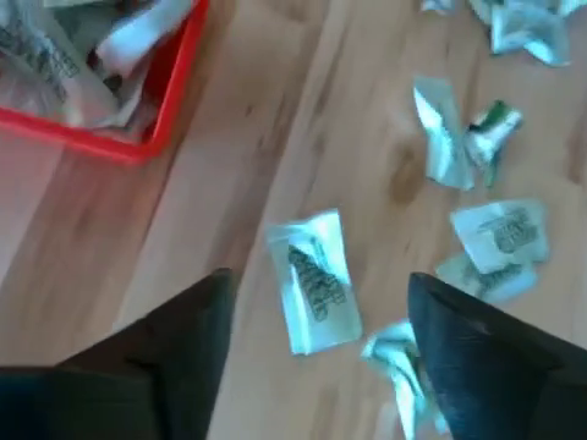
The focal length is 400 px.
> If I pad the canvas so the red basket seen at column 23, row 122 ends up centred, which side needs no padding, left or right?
right
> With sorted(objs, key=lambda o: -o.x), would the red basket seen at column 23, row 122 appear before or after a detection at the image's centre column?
after
